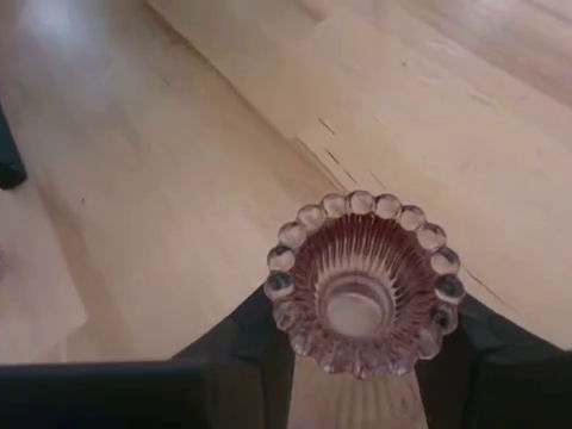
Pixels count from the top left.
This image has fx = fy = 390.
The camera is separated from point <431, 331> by 0.073 metres.
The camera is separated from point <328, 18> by 0.251 metres.
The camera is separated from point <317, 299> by 0.080 metres.
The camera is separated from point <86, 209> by 0.235 metres.
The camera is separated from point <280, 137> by 0.216 metres.
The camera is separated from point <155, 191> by 0.225 metres.
